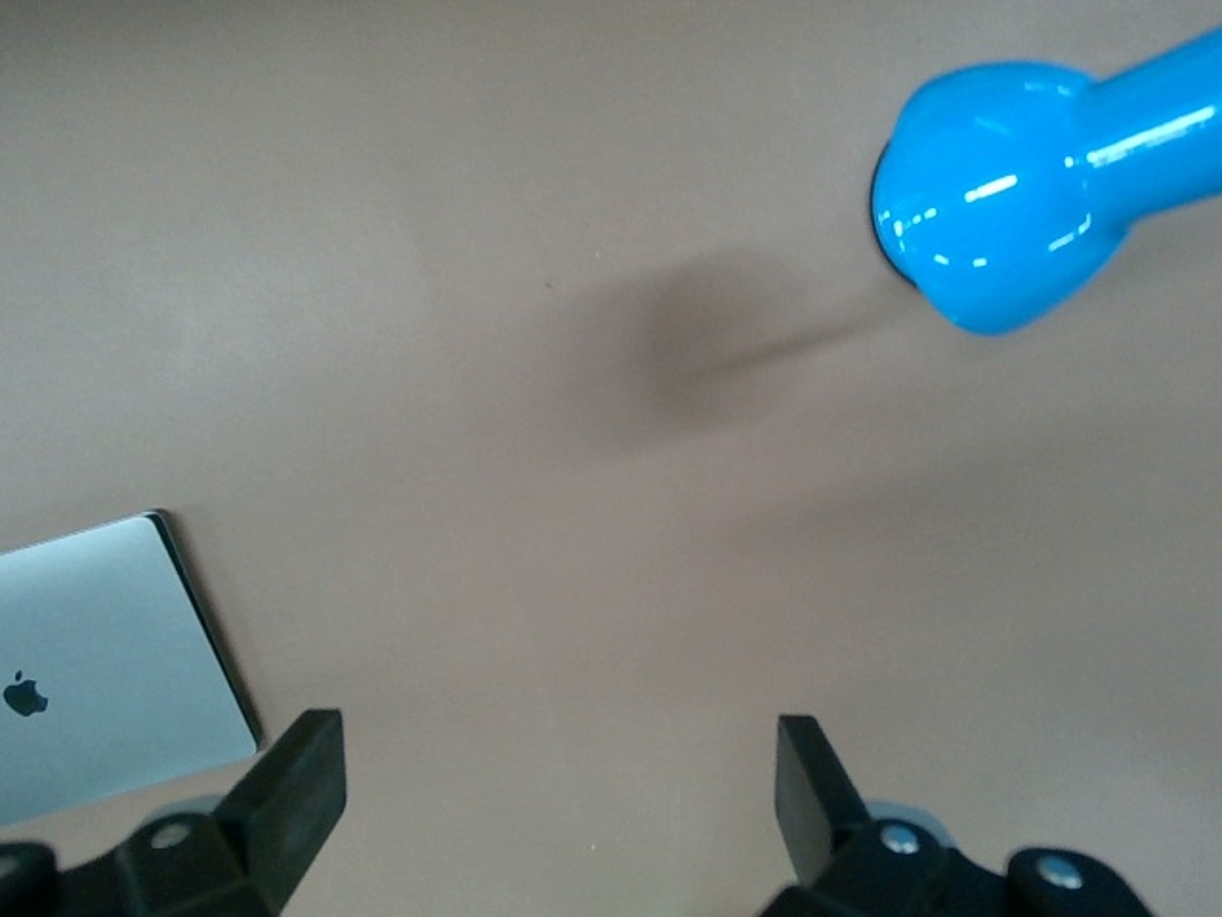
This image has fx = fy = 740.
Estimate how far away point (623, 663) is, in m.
0.596
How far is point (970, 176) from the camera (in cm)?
30.4
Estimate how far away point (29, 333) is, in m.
0.530
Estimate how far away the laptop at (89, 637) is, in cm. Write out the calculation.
True span ≈ 21.2 cm
Edges: (62, 538), (132, 788)
Span in the image = √((132 - 62)² + (788 - 538)²) = 260 px
Distance = focal length × true span / span in the image = 740 × 21.2 / 260 = 60.3 cm
